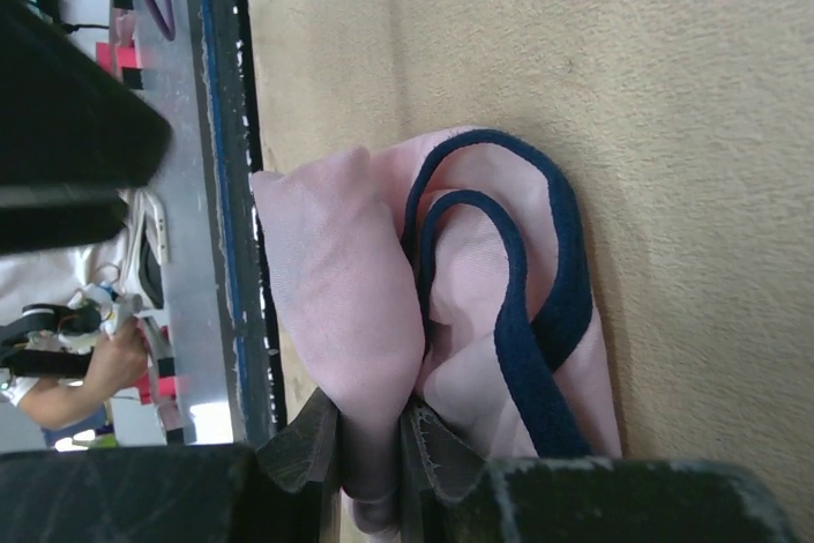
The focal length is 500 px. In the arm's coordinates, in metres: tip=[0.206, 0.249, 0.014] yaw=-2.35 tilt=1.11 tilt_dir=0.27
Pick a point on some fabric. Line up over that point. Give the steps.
Fabric: pixel (427, 253)
Spot straight below the gripper: (409, 384)
Gap right in the picture: about 0.019 m
Gap up in the picture: about 0.046 m
Picture right, in the arm's axes = (cos(yaw), sin(yaw)) = (cos(-2.35), sin(-2.35)) = (-0.703, -0.711)
Picture up, in the arm's axes = (-sin(yaw), cos(yaw)) = (0.711, -0.703)
Move = gap right * picture right + gap up * picture up = 0.019 * (-0.703, -0.711) + 0.046 * (0.711, -0.703) = (0.019, -0.046) m
New position = tip + move = (0.206, 0.249) + (0.019, -0.046) = (0.225, 0.203) m
Distance to move = sqrt(0.019^2 + (-0.046)^2) = 0.050 m
Lined up to begin with (within 0.02 m)? 0.050 >= 0.02, so no
